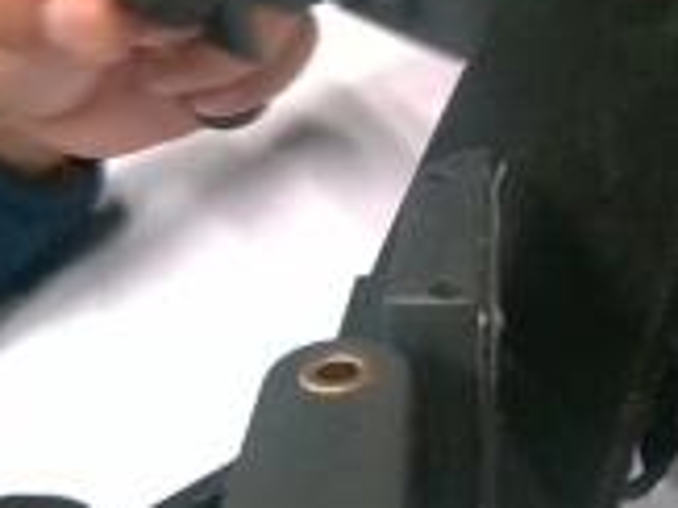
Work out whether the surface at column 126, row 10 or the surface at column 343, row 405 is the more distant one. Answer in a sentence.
The surface at column 126, row 10 is further away.
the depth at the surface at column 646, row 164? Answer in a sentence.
It's roughly 8.9 centimeters from the lens.
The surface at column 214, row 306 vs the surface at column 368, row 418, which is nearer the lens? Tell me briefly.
Looks like the surface at column 368, row 418.
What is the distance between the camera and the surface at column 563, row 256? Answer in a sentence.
The camera is 9.7 centimeters from the surface at column 563, row 256.
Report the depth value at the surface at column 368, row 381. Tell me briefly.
Depth: 7.1 centimeters.
